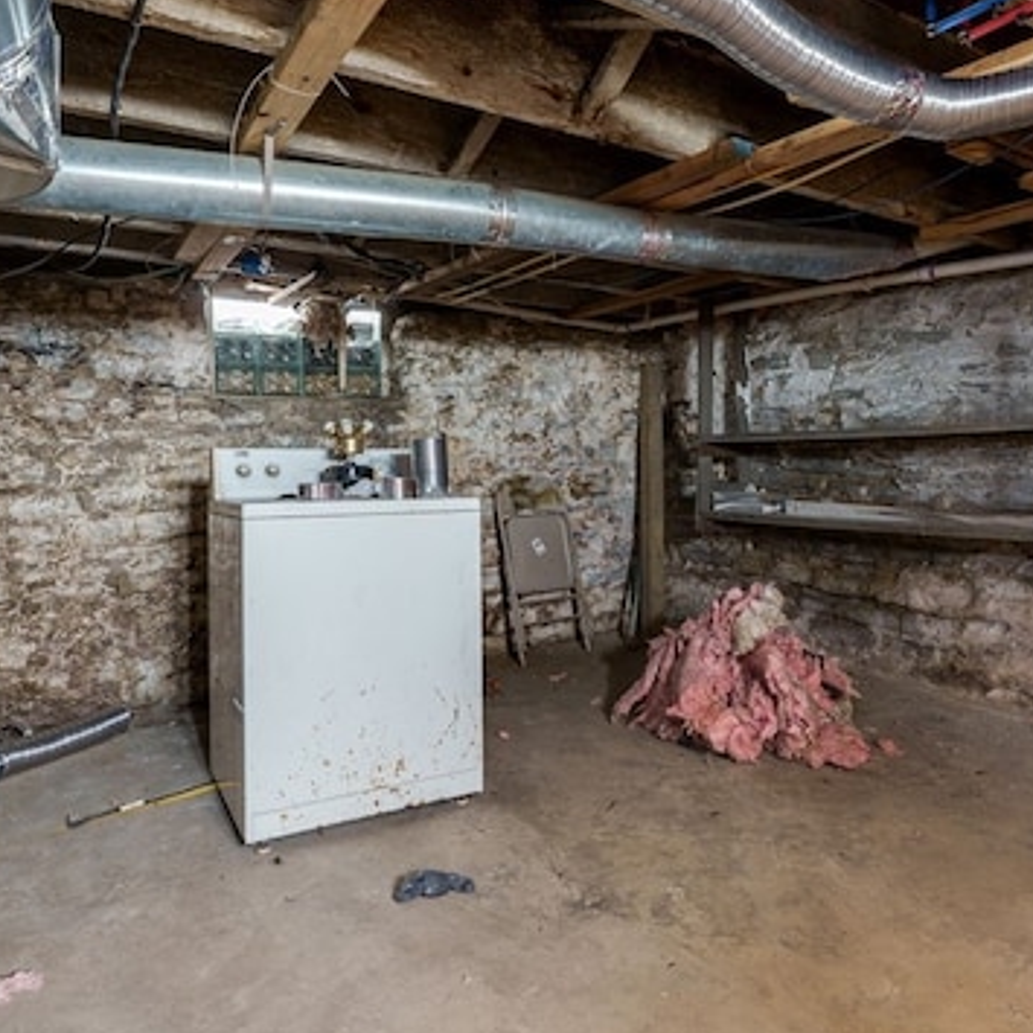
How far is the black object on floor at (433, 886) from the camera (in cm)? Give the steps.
Edge pixels: (391, 893), (474, 881)
True size ≈ 22.3 cm
Size in pixels = sqrt((474 - 391)^2 + (893 - 881)^2) = 84 px
Focal length ≈ 790 px
Depth = focal length * true size / size in pixels = 790 * 22.3 / 84 = 209.7 cm
